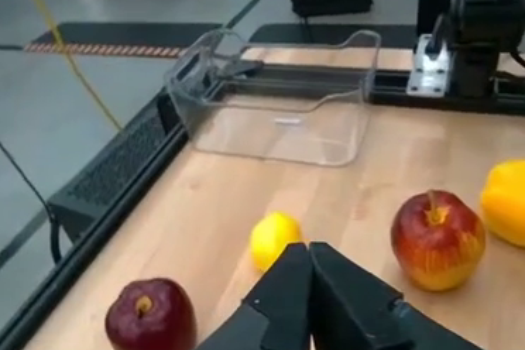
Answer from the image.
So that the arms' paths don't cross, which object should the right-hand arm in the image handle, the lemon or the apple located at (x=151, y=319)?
the lemon
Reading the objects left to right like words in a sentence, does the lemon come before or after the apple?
after
